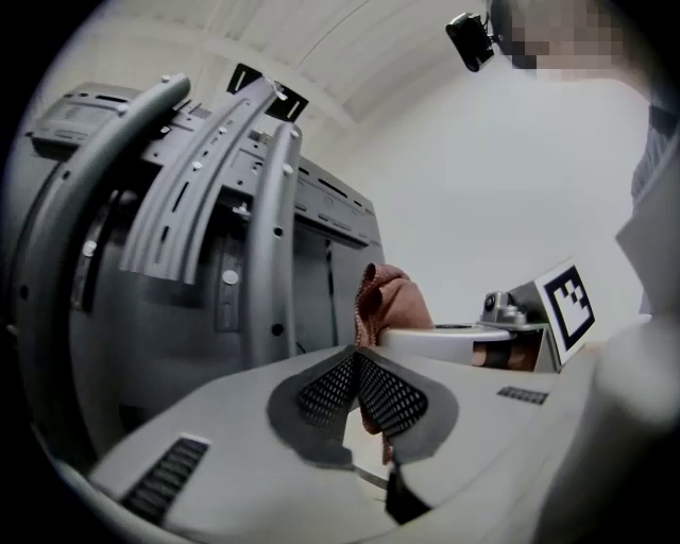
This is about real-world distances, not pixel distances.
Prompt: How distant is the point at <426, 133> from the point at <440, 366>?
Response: 105.9 centimeters

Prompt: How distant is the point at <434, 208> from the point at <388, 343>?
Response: 70.4 centimeters

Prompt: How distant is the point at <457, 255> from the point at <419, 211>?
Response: 26.6 centimeters

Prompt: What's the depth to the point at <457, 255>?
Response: 53.7 centimeters

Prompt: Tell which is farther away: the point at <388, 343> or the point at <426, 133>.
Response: the point at <426, 133>

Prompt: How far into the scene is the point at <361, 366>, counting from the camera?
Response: 9.6 centimeters

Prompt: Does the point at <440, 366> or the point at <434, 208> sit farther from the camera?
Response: the point at <434, 208>

